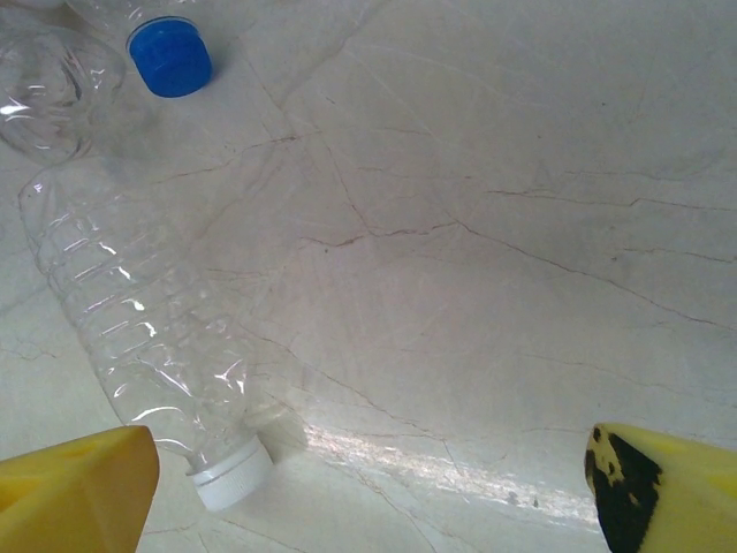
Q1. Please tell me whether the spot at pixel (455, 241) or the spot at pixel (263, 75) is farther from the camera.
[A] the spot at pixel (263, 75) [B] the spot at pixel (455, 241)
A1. A

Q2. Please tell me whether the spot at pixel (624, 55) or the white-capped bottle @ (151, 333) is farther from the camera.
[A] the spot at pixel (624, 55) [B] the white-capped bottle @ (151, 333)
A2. B

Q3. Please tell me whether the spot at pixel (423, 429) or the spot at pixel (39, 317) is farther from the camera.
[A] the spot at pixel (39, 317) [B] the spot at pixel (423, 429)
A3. A

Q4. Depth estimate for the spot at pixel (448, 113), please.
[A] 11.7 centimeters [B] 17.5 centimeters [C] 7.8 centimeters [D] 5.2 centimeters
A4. B

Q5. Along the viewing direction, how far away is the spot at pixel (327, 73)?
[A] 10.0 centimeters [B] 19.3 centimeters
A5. B

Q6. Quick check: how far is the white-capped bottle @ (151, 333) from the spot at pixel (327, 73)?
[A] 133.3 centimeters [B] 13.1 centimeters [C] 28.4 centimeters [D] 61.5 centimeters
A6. B

